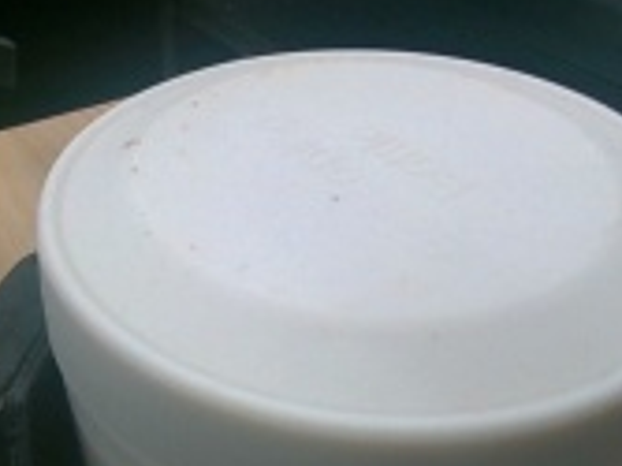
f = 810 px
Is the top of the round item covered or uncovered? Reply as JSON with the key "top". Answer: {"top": "covered"}
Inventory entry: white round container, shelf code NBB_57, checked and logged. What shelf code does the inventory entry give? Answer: The shelf code given is NBB_57.
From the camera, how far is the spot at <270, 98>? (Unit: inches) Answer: 3 inches
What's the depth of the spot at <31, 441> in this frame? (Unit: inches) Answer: 3 inches
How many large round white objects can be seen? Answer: There is one large round white object.
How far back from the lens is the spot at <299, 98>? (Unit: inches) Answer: 3 inches
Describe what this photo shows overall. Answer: A round white object with a smooth rim and faint raised markings on top fills most of the view. A few small dark specks are scattered over its surface. Behind it are a patch of light wood-coloured surface and a dark background.
